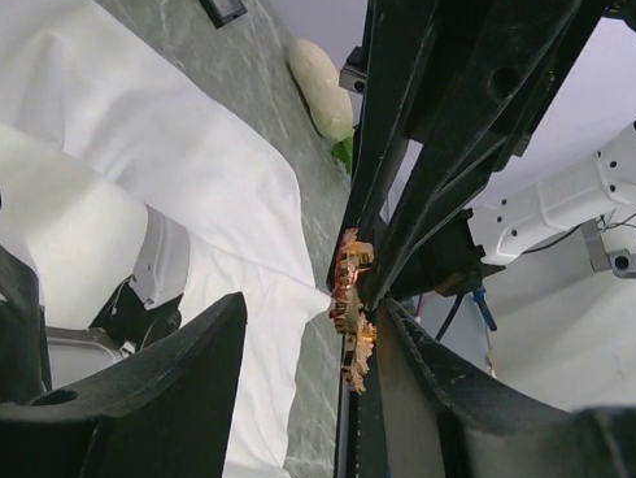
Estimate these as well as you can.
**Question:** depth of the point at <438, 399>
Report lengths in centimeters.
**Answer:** 7.7 cm

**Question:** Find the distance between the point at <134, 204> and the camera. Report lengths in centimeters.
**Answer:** 28.2 cm

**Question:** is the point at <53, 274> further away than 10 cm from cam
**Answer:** Yes

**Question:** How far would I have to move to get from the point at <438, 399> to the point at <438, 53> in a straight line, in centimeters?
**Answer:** 10.3 cm

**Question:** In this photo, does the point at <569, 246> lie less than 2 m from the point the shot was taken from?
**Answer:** Yes

